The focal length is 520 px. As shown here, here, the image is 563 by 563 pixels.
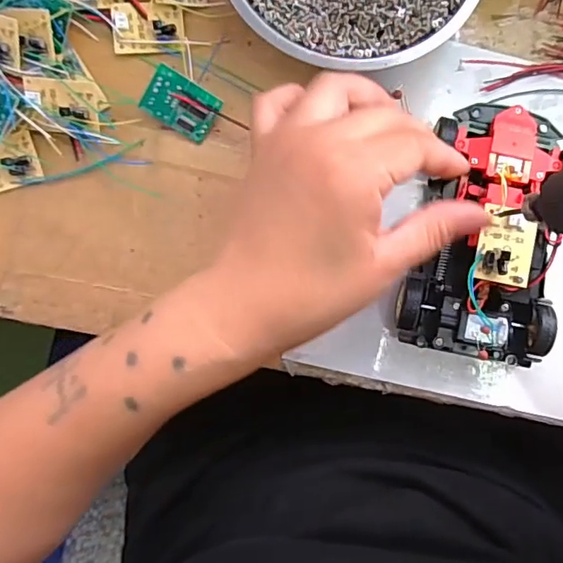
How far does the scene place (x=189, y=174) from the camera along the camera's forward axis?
0.32 meters

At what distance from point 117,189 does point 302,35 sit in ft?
0.46

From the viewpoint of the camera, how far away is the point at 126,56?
1.052 ft

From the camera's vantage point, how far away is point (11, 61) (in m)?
0.31

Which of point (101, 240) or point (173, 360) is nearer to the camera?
point (173, 360)

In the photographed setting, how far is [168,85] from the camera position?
0.31 m

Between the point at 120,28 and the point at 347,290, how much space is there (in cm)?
22.1

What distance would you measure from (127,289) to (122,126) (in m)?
0.10

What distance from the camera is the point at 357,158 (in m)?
0.19

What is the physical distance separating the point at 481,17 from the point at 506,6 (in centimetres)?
1.7

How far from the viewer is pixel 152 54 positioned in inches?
12.55

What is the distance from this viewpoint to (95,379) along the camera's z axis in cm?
22.8

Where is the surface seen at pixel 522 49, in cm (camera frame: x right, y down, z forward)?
(14.8, -14.4, 29.5)

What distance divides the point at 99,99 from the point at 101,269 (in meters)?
0.10

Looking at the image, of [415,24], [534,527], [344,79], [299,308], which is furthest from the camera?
[534,527]

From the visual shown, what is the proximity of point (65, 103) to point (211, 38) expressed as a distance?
8.9 cm

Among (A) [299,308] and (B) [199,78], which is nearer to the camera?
(A) [299,308]

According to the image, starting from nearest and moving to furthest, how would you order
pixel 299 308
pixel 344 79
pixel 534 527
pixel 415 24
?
1. pixel 299 308
2. pixel 344 79
3. pixel 415 24
4. pixel 534 527

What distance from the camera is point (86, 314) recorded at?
32.5cm

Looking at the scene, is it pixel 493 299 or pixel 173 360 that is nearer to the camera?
pixel 173 360

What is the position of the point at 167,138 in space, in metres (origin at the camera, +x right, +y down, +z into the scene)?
(-0.065, -0.085, 0.320)

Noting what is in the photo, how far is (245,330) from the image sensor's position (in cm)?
21.2

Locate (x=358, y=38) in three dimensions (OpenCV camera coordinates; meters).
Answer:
(0.042, -0.132, 0.273)
